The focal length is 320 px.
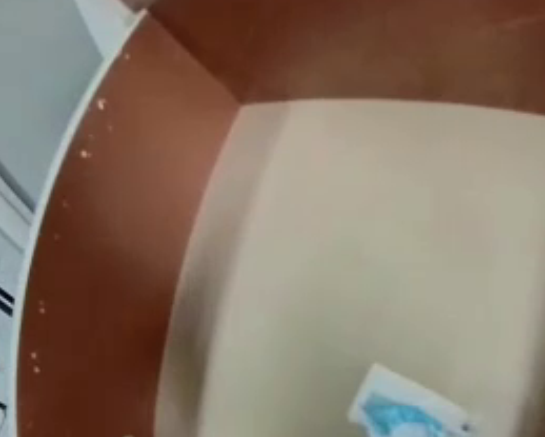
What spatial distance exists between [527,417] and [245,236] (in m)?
0.19

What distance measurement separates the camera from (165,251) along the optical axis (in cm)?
22.7

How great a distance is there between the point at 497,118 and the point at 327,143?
0.340 ft

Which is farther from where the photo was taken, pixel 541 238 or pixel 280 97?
pixel 280 97

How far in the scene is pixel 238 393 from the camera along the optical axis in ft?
0.60

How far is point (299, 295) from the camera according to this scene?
0.18 metres

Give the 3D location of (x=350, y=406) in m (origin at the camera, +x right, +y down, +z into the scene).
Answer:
(0.033, 0.095, 0.143)

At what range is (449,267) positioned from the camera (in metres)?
0.14

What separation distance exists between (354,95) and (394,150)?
0.05 meters

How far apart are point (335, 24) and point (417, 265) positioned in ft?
0.42

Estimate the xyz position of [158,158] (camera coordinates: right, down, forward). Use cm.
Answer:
(-7.1, -3.8, 21.9)

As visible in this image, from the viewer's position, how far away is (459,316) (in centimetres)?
12.9

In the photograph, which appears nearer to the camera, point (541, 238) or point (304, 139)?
point (541, 238)

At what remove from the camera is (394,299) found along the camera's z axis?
15.0cm

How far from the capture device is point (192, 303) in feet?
0.73

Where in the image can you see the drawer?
[110, 293]

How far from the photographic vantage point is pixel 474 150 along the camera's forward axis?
15.4 cm

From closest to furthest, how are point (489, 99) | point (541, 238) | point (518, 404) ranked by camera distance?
point (518, 404) < point (541, 238) < point (489, 99)
